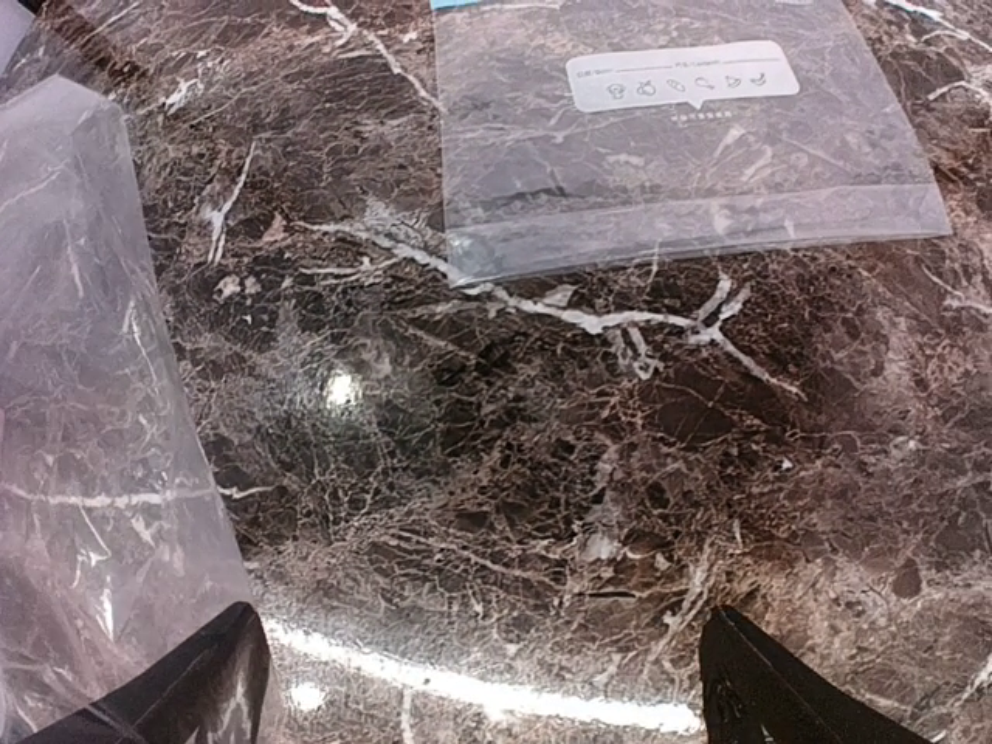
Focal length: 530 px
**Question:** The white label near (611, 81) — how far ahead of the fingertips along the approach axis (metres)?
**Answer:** 0.189 metres

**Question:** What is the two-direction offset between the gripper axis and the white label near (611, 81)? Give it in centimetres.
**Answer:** 5.8 centimetres to the right, then 11.5 centimetres up

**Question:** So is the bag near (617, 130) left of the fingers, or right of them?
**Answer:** right

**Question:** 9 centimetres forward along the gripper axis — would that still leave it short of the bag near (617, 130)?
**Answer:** yes

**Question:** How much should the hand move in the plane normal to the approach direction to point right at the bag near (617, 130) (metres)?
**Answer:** 0.058 metres to the right, then 0.091 metres up

